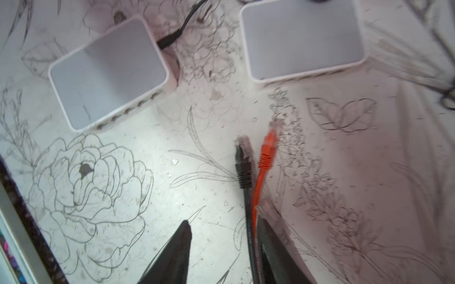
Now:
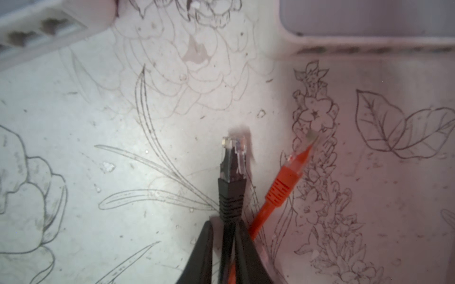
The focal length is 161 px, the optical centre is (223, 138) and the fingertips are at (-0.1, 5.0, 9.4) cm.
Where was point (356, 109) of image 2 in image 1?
[308, 108]
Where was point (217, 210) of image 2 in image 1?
[237, 180]
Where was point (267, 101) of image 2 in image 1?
[256, 112]
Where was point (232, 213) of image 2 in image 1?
[245, 182]
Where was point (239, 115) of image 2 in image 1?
[242, 122]
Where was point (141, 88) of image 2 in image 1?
[190, 117]
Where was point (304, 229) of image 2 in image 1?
[296, 187]
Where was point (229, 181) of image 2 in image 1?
[240, 163]
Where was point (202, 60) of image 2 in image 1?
[219, 98]
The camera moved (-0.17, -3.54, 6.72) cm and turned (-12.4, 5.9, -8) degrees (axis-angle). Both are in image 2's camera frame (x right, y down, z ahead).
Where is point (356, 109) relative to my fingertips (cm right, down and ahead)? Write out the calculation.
Same point in image 1: (308, 108)
Lens distortion: small
With the camera's turn undone = (308, 108) rotated by (12.4, -5.9, 8) degrees = (298, 84)
Shift in x = 298 − 356 = -58 px
Pixels from centre = 298 − 223 = 75 px
Depth = (focal length × move right − pixels from centre × move ahead) / shift = (161 × (-0.17) − 75 × 6.72) / (-58) = (-27.37 − 504) / (-58) = -531.37 / (-58) = 9.2 cm
Right of the camera ≈ 7.6 cm
Down from the camera ≈ -1.5 cm
From the fingertips = (right, down, depth) − fingertips = (7.6, -1.5, 9.2) − (-0.1, 5.0, 9.4) = (7.7, -6.5, -0.2) cm
Between the fingers? no
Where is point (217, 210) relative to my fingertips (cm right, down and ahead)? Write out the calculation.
Same point in image 1: (237, 180)
Lens distortion: small
With the camera's turn undone = (237, 180) rotated by (12.4, -5.9, 8) degrees = (217, 145)
Shift in y = 145 − 210 = -65 px
Pixels from centre = 145 − 138 = 7 px
Depth = (focal length × move down − pixels from centre × move ahead) / shift = (161 × (-3.54) − 7 × 6.72) / (-65) = (-569.94 − 47.04) / (-65) = -616.98 / (-65) = 9.5 cm
Right of the camera ≈ -0.3 cm
Down from the camera ≈ 4.0 cm
From the fingertips = (right, down, depth) − fingertips = (-0.3, 4.0, 9.5) − (-0.1, 5.0, 9.4) = (-0.2, -1.0, 0.1) cm
Between the fingers? maybe
